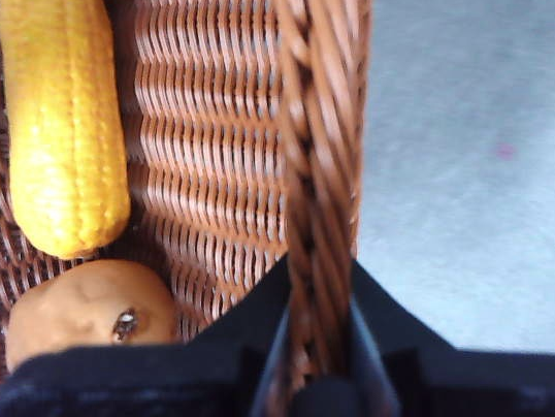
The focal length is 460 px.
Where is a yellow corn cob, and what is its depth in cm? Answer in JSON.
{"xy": [68, 164], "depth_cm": 19.0}
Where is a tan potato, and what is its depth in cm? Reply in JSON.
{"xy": [104, 302], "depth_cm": 18.8}
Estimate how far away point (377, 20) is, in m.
0.300
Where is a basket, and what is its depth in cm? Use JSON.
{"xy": [239, 19], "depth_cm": 17.2}
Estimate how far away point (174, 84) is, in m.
0.193
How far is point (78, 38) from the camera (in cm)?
19.4
